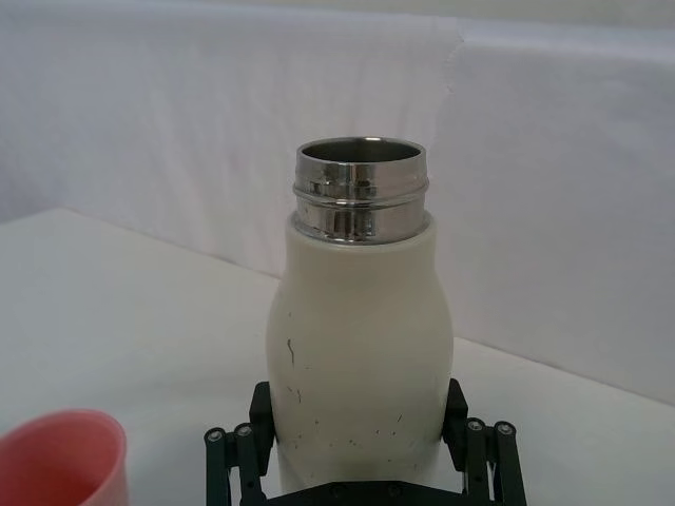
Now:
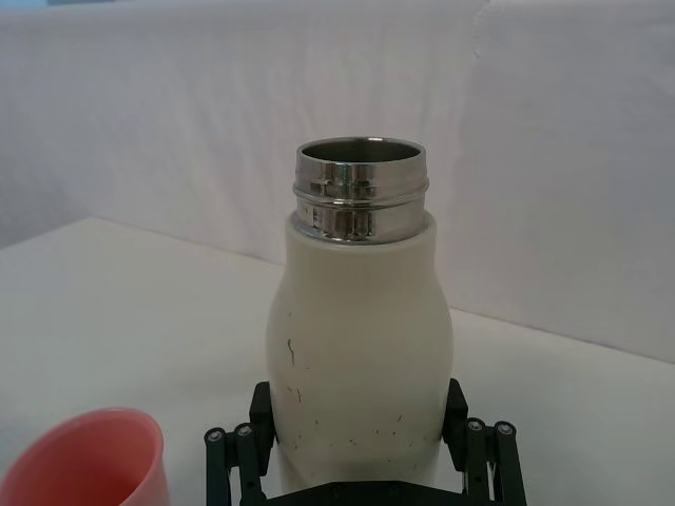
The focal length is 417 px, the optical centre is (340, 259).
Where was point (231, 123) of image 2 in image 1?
[211, 127]
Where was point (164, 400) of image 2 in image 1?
[127, 401]
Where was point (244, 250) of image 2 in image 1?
[216, 252]
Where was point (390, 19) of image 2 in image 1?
[372, 42]
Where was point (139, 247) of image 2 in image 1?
[109, 242]
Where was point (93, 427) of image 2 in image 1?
[55, 428]
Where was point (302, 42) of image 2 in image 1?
[286, 55]
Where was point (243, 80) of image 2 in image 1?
[225, 86]
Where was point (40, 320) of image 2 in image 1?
[0, 314]
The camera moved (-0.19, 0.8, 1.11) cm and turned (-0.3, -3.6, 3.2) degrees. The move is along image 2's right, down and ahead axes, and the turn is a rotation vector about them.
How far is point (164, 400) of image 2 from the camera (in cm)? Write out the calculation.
Same point in image 1: (127, 401)
Lens distortion: small
Without the rotation = (127, 401) rotated by (0.3, 3.6, -3.2) degrees = (167, 405)
Parallax in y = 405 - 400 = 5 px, too small to triangulate
Estimated depth ≈ 33.5 cm
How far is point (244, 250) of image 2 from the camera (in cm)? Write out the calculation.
Same point in image 1: (216, 252)
Lens distortion: small
Without the rotation = (216, 252) rotated by (0.3, 3.6, -3.2) degrees = (244, 256)
Parallax in y = 256 - 250 = 6 px, too small to triangulate
Estimated depth ≈ 55.3 cm
